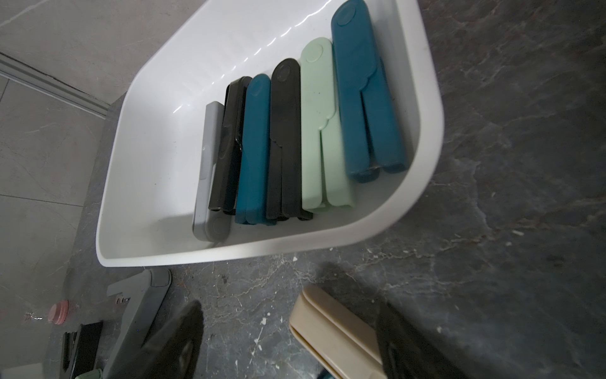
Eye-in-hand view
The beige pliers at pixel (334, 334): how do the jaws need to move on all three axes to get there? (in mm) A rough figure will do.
26 millimeters to the right, 46 millimeters down, 18 millimeters forward.

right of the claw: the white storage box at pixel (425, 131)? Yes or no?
Yes.

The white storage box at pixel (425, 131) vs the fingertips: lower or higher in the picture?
Higher.

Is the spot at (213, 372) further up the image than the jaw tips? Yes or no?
No.

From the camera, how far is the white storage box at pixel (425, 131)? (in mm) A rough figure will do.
Roughly 85 millimeters.

